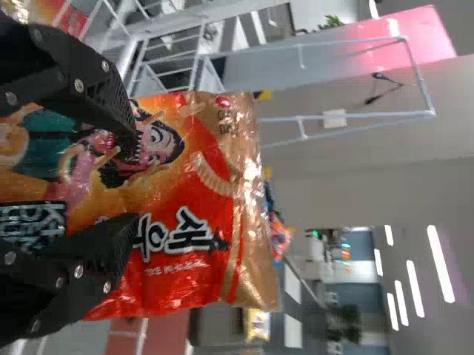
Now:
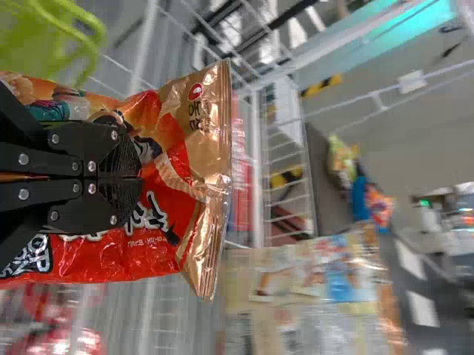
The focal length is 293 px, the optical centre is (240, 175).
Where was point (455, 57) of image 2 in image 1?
[377, 106]
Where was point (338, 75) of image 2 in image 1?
[268, 91]
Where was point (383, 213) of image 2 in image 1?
[280, 246]
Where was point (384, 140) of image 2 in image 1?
[297, 169]
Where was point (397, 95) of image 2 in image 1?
[319, 127]
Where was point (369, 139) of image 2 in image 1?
[284, 165]
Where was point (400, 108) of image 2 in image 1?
[319, 141]
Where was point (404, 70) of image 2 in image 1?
[330, 105]
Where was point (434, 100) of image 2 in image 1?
[351, 142]
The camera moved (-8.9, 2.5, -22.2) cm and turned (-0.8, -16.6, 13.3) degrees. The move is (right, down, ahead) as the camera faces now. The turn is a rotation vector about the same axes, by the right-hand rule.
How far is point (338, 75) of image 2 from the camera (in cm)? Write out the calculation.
Match in image 1: (268, 91)
Lens distortion: small
Without the rotation = (268, 91) rotated by (0.8, 16.6, -13.3) degrees = (335, 66)
Shift in y = 66 − 75 = -9 px, too small to triangulate
Estimated depth ≈ 203.9 cm
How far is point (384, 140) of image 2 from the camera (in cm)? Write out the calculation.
Match in image 1: (297, 169)
Lens distortion: small
Without the rotation = (297, 169) rotated by (0.8, 16.6, -13.3) degrees = (389, 139)
Shift in x = 389 − 384 = 5 px, too small to triangulate
Estimated depth ≈ 164.8 cm
